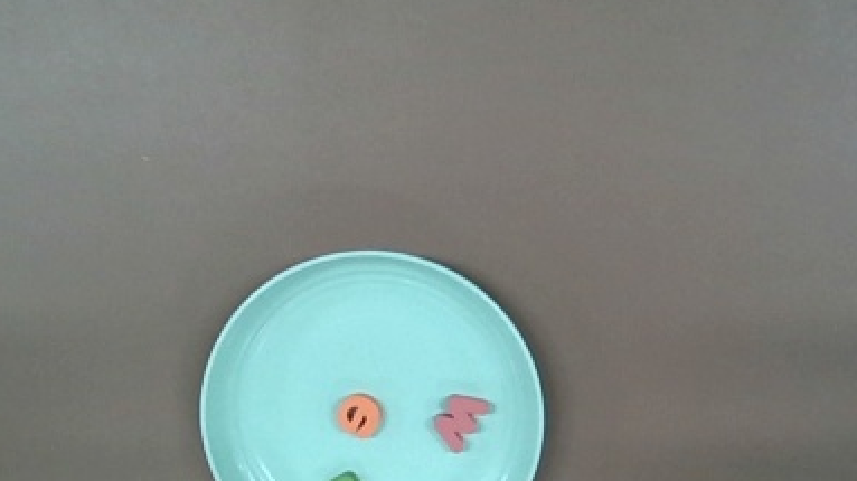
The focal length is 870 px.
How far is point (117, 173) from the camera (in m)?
0.50
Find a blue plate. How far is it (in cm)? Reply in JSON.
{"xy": [390, 327], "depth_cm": 50.5}
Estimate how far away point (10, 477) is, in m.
0.54
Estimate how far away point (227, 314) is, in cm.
51.5
